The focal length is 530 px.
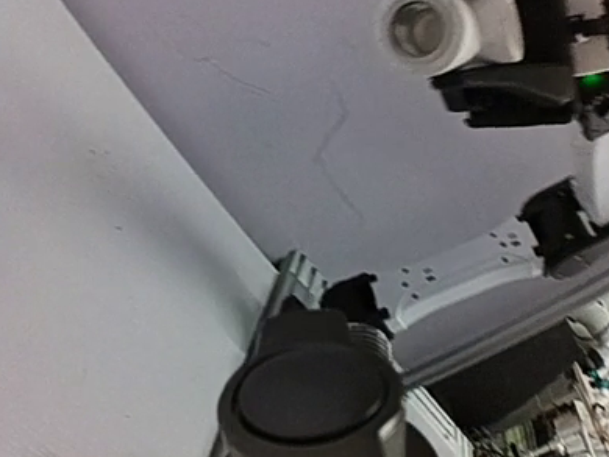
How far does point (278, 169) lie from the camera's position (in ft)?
2.472

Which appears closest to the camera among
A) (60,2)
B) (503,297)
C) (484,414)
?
(60,2)

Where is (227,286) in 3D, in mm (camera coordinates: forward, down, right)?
(666, 73, -98)

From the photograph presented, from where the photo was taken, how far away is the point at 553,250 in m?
0.533

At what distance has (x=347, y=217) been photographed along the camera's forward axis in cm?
77.5

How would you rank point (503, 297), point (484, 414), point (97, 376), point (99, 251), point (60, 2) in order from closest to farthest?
1. point (97, 376)
2. point (99, 251)
3. point (60, 2)
4. point (503, 297)
5. point (484, 414)

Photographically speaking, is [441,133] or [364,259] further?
[364,259]

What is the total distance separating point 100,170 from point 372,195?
14.78 inches

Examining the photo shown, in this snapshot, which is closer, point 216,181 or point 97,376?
point 97,376

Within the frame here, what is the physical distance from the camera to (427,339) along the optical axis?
0.853 meters

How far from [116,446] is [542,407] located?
9.579ft

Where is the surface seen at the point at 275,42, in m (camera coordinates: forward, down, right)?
(0.676, -0.246, -0.040)

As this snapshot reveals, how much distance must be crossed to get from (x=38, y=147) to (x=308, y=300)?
437 millimetres

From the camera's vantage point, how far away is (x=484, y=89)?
0.242 meters

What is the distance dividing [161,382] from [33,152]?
0.872ft

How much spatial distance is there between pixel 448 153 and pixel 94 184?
18.09 inches

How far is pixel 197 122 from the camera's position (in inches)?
28.94

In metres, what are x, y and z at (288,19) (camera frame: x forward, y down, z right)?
(0.660, -0.273, -0.024)

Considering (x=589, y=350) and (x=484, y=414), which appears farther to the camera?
(x=589, y=350)

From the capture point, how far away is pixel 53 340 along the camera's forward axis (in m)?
0.413

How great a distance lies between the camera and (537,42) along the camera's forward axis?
217mm

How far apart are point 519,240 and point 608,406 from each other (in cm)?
258.6

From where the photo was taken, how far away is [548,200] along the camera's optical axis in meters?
0.556
